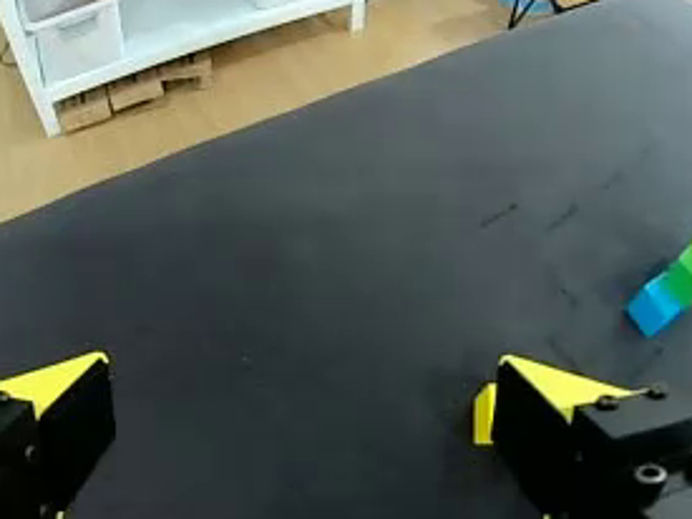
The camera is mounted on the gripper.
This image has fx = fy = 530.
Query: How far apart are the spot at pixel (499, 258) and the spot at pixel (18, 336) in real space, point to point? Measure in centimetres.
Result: 34.3 cm
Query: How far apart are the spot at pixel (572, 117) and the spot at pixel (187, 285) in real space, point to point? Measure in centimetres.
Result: 38.3 cm
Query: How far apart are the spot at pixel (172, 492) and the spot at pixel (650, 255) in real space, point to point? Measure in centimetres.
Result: 38.4 cm
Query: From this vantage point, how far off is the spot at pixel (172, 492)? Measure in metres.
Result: 0.272 m
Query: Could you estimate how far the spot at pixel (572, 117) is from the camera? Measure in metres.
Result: 0.472 m
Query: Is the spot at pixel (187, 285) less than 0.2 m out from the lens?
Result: No
